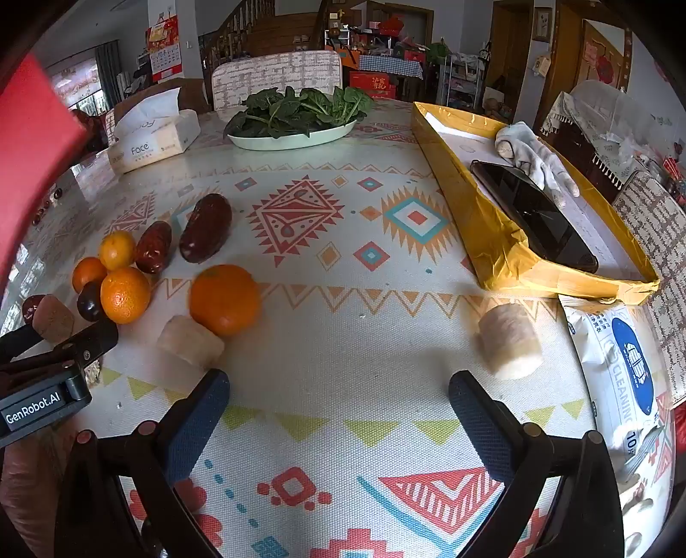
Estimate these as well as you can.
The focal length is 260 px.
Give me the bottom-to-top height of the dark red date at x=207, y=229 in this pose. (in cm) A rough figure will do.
3
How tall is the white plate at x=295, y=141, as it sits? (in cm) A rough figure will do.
2
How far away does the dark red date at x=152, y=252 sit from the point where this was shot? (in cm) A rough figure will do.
14
